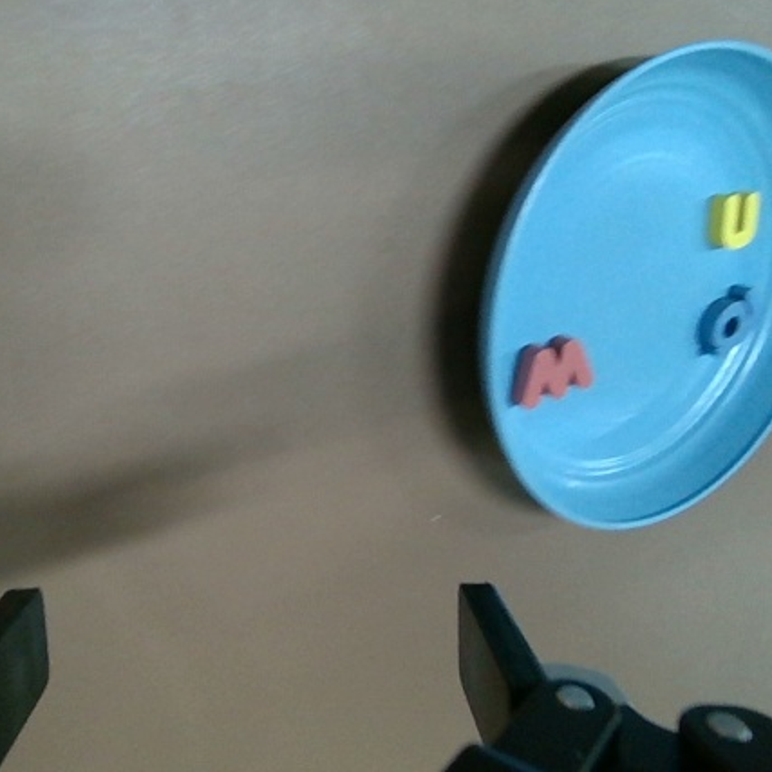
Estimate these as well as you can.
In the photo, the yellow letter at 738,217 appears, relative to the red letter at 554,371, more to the right.
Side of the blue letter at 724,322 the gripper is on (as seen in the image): left
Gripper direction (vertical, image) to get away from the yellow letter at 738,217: down.
